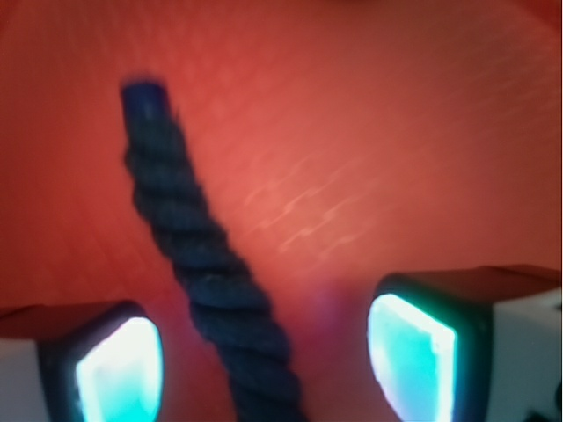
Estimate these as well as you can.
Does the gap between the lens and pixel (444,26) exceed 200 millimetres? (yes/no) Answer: No
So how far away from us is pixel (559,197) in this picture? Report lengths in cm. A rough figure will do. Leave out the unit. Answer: 10
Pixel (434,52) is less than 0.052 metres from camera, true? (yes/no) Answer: No
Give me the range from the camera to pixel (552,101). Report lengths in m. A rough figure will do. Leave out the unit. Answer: 0.10
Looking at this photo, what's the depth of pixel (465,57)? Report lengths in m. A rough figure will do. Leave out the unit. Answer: 0.10
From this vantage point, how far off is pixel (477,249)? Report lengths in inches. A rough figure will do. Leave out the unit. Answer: 4
